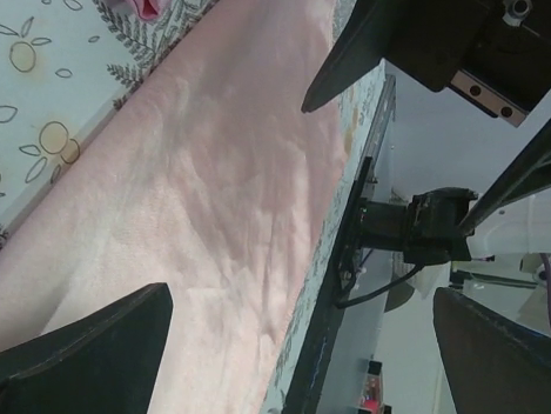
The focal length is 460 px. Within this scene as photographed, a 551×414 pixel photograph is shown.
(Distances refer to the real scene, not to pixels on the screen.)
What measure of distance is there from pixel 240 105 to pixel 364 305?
1.916 feet

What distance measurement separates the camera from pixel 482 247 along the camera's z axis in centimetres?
50.9

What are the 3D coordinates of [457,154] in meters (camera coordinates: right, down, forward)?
(0.333, -0.095, 0.829)

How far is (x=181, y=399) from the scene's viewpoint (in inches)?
9.15

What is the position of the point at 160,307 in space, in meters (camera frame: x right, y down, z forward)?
(-0.035, 0.031, 0.141)

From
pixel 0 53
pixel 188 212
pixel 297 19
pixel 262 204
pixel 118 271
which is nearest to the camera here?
pixel 0 53

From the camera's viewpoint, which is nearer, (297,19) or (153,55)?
(153,55)

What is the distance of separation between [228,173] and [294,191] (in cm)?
11.3

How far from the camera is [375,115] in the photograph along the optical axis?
67.6 centimetres

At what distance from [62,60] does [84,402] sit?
0.11 m

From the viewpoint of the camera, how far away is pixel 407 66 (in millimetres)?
257

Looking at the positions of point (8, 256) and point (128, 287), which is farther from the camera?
point (128, 287)

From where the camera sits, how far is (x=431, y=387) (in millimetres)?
2108

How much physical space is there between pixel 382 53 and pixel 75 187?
178 millimetres

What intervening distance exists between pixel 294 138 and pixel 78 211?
0.21 metres

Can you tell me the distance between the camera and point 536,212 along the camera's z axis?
0.48 metres

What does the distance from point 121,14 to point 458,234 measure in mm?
442

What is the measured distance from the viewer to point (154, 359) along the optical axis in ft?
0.44

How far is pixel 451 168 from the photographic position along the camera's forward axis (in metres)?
0.85

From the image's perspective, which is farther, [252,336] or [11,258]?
[252,336]

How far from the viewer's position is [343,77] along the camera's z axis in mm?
227

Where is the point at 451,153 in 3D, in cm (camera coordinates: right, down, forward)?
(32.3, -9.8, 83.1)

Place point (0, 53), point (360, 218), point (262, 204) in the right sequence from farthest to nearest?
point (360, 218) → point (262, 204) → point (0, 53)
